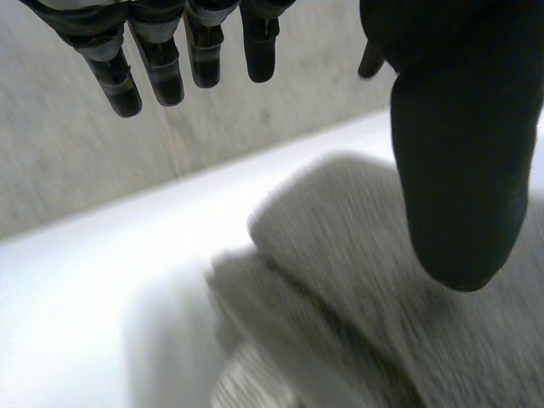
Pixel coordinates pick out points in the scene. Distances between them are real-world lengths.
> Find the distance between the point at [271, 129] and the point at [349, 78].
241 mm
> Find the distance between the point at [134, 333] and the point at [164, 172].
395 mm
> Find the distance between the point at [82, 101] and the point at [92, 115].
25 mm
> If I'm looking through this camera, how far away is the point at [82, 101]?
551 mm
> The point at [134, 333] and the point at [164, 172]: which is further from the camera?
the point at [164, 172]
